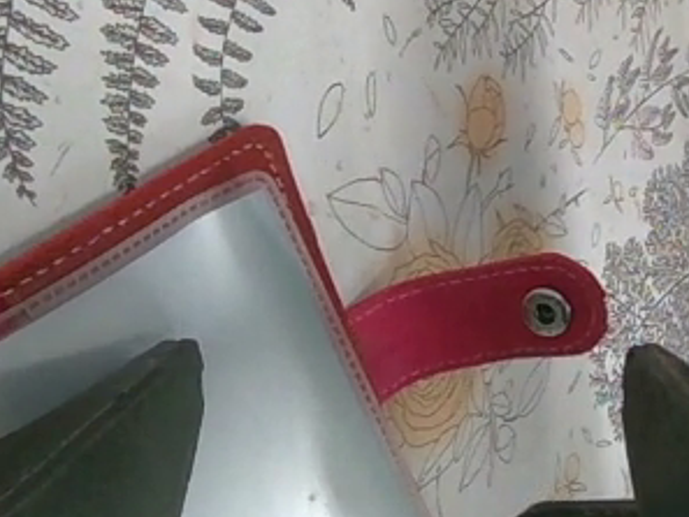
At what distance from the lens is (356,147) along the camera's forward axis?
19.6 centimetres

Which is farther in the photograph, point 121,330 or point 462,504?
point 462,504

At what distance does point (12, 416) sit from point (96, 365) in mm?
14

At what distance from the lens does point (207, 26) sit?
0.167 meters

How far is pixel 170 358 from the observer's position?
136 mm

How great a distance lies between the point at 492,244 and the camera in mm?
236

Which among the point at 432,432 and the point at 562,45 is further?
the point at 562,45

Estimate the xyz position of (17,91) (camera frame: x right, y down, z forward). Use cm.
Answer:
(-4.5, -2.3, 14.0)

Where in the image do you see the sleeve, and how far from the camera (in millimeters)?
[251, 432], 163 millimeters

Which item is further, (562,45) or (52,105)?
(562,45)

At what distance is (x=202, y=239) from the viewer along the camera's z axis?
0.160 meters

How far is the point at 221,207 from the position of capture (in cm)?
16.3

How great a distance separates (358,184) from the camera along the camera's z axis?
0.197m

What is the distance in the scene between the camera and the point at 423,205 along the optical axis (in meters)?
0.214

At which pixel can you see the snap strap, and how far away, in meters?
[488,318], 0.192 meters

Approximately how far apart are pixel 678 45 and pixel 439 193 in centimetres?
15.3

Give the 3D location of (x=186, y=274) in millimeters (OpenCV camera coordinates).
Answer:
(-24, 2, 157)

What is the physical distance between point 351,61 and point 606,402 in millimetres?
142

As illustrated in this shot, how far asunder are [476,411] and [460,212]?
46 mm
